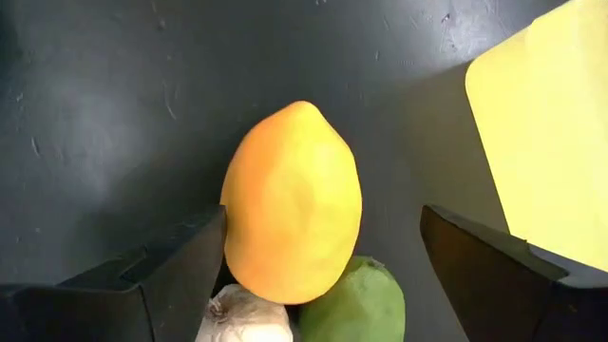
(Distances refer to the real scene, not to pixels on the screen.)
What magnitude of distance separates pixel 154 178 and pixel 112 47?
6.1 cm

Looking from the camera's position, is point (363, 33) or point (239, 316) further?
point (363, 33)

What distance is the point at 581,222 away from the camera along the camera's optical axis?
0.500 ft

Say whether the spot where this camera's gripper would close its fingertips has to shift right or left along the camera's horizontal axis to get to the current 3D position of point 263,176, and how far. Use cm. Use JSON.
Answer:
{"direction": "left", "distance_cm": 2.4}

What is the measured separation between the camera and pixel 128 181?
13.6cm

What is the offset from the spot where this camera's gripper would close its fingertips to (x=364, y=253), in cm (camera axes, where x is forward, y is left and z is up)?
(5.9, -2.3, -2.7)

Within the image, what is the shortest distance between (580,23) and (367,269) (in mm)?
139

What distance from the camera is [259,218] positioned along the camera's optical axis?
0.104m

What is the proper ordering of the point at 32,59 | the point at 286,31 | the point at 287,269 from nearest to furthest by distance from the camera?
the point at 287,269 → the point at 32,59 → the point at 286,31

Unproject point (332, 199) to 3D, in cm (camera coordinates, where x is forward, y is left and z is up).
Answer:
(10.4, -1.0, -1.0)

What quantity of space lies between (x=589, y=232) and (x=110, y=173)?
22.8 cm

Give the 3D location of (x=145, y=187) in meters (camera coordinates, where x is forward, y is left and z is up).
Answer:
(0.138, 0.070, -0.008)

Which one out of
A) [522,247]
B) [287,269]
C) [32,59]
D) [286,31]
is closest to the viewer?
[522,247]

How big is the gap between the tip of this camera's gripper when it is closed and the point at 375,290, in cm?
4.3

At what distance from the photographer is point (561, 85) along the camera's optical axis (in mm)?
139

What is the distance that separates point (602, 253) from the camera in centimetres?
14.8

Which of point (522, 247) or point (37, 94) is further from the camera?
point (37, 94)

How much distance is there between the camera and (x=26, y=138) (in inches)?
4.93

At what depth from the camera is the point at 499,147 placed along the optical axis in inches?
7.17

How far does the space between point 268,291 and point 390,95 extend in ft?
0.415

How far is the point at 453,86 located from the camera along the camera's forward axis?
192mm

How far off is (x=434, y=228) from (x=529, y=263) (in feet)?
0.110

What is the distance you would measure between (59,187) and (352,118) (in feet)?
0.462

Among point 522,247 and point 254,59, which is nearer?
point 522,247

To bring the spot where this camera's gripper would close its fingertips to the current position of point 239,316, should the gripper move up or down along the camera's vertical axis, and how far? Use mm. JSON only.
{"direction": "down", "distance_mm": 37}

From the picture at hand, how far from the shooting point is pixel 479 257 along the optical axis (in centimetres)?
7.7

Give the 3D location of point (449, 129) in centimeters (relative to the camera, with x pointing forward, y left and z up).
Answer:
(19.0, -9.1, 2.4)
